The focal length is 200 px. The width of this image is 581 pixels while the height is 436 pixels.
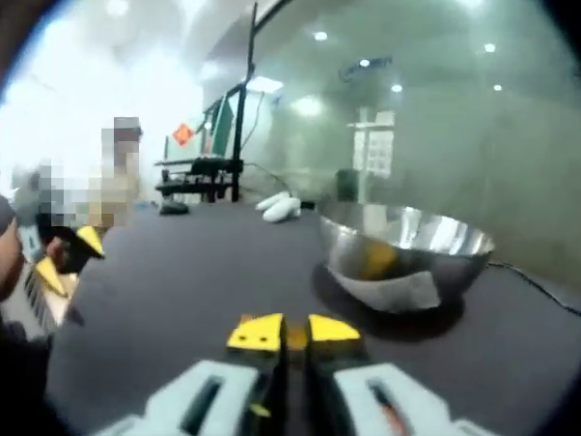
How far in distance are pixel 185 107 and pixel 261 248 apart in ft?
10.979

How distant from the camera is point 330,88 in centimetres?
67.9

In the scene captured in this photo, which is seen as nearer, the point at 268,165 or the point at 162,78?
the point at 268,165

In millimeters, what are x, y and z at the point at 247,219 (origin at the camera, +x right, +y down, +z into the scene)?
(-111, 5, 516)

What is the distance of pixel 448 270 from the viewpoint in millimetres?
99

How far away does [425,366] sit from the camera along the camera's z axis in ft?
0.325

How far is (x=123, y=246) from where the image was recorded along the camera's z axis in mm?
279

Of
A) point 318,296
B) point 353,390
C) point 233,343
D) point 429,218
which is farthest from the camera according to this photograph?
point 429,218

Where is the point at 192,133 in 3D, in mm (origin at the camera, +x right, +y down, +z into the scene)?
(-1732, -1486, 3065)

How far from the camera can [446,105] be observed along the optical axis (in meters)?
0.341

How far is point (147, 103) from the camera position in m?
2.152

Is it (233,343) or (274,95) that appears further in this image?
(274,95)

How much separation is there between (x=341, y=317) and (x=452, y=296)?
0.343ft

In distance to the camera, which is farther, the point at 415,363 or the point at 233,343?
the point at 415,363

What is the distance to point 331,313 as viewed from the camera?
17.9cm

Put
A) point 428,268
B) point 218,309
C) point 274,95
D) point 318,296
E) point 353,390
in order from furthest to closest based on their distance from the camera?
point 274,95, point 318,296, point 218,309, point 428,268, point 353,390

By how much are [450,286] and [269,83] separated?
1.313 metres

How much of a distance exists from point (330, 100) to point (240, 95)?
16.05 inches

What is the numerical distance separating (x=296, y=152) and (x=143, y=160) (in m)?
2.983

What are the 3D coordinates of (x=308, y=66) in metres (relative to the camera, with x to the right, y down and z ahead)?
(0.077, -0.708, 0.751)

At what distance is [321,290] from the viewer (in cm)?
22.0

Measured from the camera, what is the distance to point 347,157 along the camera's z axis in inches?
26.68

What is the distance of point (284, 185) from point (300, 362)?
0.968 metres
